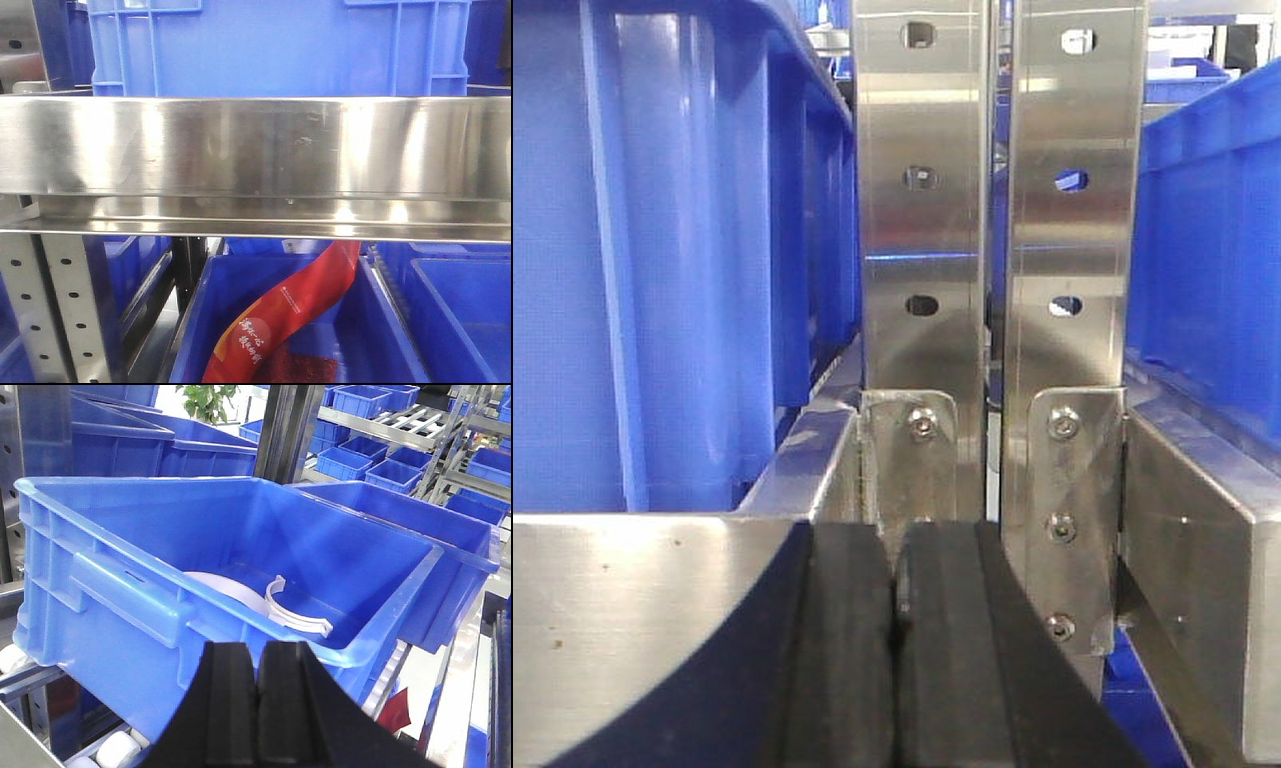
I'd like to know which is nearer the camera: the curved white clip near (293, 615) or the large blue bin near (95, 615).
A) the curved white clip B) the large blue bin
B
What's the distance from my viewpoint to point (6, 715)?
A) 337 mm B) 636 mm
A
How far away from the viewer does point (178, 506) sit?
A) 243 mm B) 2323 mm C) 515 mm D) 1094 mm
C
